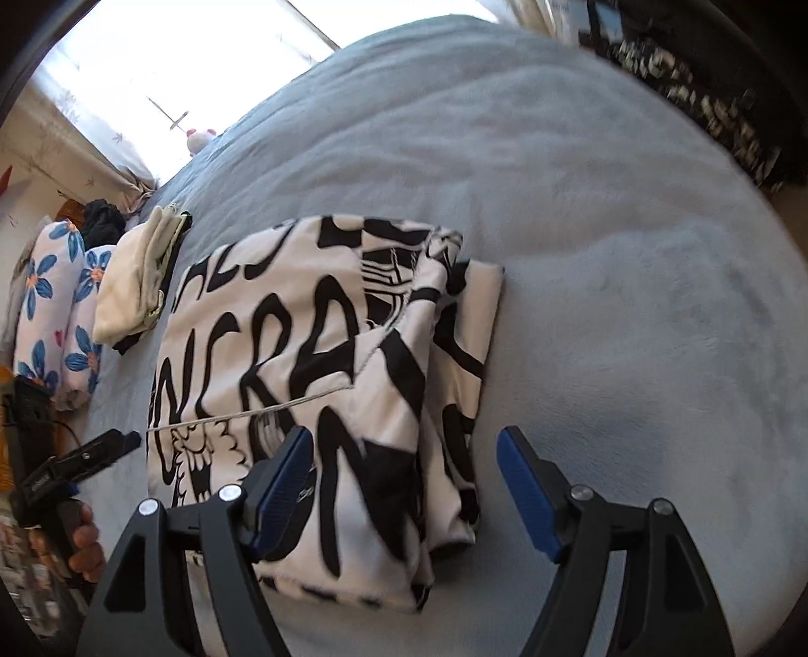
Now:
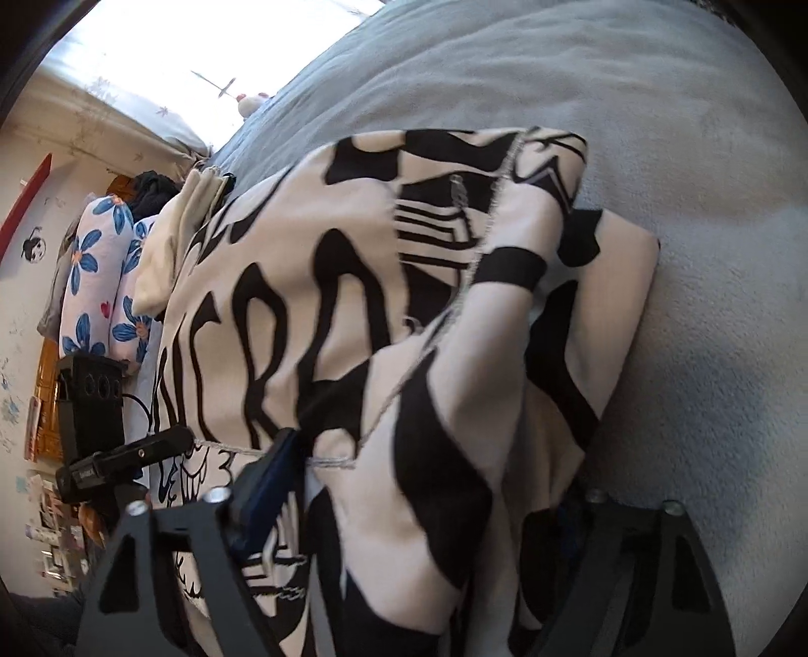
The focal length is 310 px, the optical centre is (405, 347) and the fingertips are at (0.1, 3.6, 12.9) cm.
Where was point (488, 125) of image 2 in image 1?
[411, 200]
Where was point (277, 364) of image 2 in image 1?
[279, 351]
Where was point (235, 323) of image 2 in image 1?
[251, 331]
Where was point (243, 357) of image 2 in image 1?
[252, 353]
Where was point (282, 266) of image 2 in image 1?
[293, 295]
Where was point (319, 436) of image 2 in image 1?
[320, 378]
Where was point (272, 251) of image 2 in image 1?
[285, 286]
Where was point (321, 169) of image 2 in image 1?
[314, 236]
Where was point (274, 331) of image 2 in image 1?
[280, 334]
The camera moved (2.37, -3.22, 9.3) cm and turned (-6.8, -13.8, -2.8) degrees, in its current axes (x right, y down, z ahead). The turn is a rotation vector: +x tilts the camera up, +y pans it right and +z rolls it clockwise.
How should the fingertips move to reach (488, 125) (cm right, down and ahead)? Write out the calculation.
Same point in image 1: (411, 200)
Lens distortion: too large to triangulate
Depth ~ 14.9 cm
Right of the camera ~ 5.1 cm
Down from the camera ~ -13.6 cm
Offset = (right, down, depth) - fingertips = (5.1, -13.6, 14.9) - (0.1, 3.6, 12.9) = (5.0, -17.2, 2.0) cm
Between the fingers? no
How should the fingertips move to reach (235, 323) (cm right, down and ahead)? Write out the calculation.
Same point in image 1: (251, 331)
Lens distortion: large, but it has little effect on this depth
Without the rotation = (251, 331) rotated by (6.8, 13.8, 2.8) degrees = (336, 291)
Shift in x = 336 - 235 = 101 px
Pixels from centre = 336 - 405 = -69 px
Depth = (focal length * move right - pixels from centre * move ahead) / shift = (310 * 2.37 - (-69) * 9.3) / 101 = (734.7 - (-641.7)) / 101 = 1376.4 / 101 = 13.6 cm
Right of the camera ~ -8.3 cm
Down from the camera ~ -1.2 cm
Offset = (right, down, depth) - fingertips = (-8.3, -1.2, 13.6) - (0.1, 3.6, 12.9) = (-8.4, -4.8, 0.7) cm
Between the fingers? no
